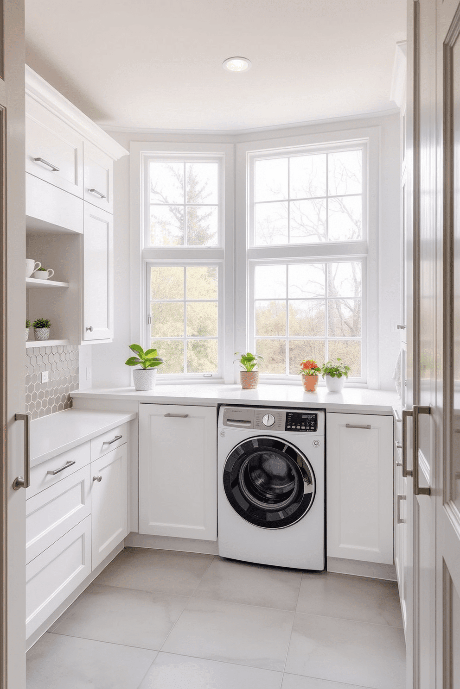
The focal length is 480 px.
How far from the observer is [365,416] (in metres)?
2.54

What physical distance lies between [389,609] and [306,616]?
0.42m

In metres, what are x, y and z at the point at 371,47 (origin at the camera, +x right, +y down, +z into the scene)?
(0.69, -1.45, 2.36)

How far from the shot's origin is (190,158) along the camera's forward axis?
11.3 ft

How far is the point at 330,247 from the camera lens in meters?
3.25

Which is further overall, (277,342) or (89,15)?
(277,342)

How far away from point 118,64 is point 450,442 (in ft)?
8.31

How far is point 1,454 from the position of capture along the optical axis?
1.17 metres

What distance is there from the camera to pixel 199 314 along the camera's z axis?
3.44 meters

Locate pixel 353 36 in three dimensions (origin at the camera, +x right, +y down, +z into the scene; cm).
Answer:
(58, -145, 226)

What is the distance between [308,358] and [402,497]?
1.75 metres

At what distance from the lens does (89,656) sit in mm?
1950

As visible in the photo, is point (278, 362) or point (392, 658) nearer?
point (392, 658)

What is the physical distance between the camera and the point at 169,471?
2.83 meters

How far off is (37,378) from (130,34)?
1.81 m

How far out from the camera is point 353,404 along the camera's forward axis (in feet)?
8.42

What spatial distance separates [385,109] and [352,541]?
8.52 feet

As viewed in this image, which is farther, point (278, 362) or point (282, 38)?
point (278, 362)

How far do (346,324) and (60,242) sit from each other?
1.88m

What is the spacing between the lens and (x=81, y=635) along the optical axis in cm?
208

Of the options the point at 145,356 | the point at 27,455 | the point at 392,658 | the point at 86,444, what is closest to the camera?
the point at 27,455

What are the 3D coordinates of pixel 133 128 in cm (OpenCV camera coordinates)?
(-67, -149, 332)

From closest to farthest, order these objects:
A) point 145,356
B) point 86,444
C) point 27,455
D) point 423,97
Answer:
point 423,97 → point 27,455 → point 86,444 → point 145,356
